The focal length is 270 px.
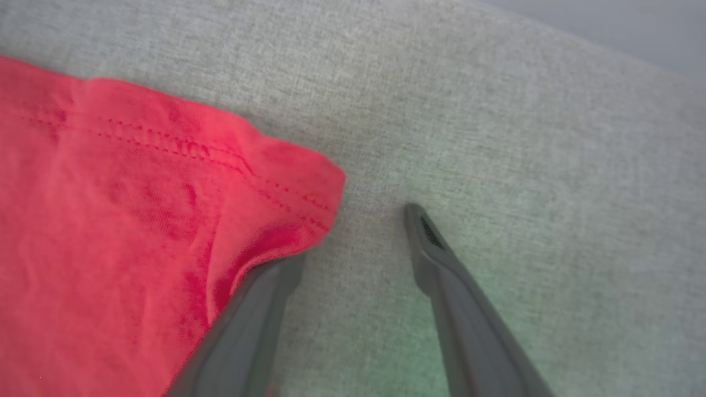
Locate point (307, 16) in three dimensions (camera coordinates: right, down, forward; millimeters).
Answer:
(-17, -67, 100)

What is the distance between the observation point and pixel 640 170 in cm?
9.9

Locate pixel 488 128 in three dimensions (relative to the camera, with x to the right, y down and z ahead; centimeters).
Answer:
(4.9, -2.4, 9.7)

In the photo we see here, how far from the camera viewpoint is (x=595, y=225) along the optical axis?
0.319ft

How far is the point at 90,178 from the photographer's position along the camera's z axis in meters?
0.088

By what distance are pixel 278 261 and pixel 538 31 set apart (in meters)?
0.130

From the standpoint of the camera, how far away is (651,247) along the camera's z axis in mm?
101

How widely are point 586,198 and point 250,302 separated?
4.60 inches

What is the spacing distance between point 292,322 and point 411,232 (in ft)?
0.159

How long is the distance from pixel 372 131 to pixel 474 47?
0.050m

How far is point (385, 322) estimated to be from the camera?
91mm

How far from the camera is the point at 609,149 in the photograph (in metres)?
0.099

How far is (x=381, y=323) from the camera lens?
9.1cm

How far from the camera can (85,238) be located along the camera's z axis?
0.285 ft
